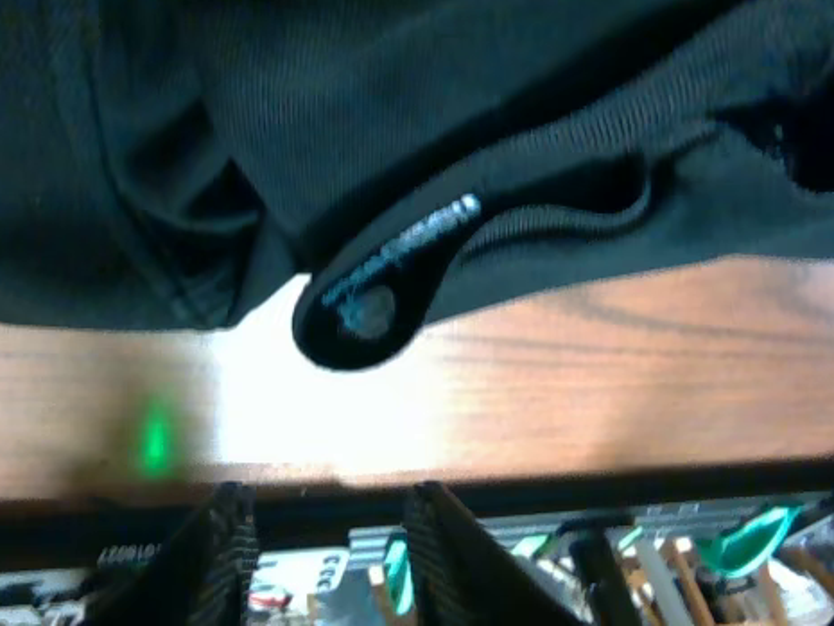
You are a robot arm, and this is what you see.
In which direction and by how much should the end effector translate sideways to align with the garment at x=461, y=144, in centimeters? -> 3.1 cm to the right.
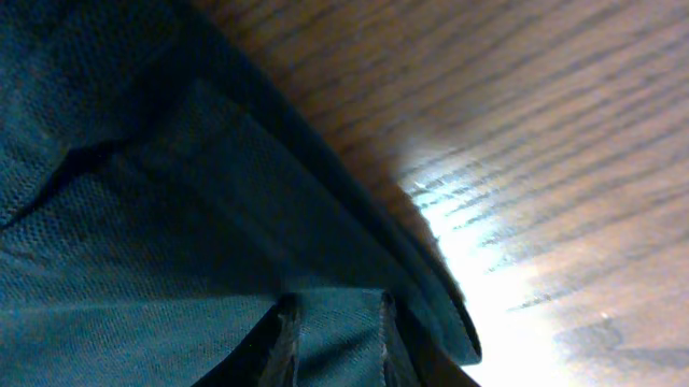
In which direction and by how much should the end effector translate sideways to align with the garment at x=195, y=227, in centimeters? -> 3.5 cm to the left.
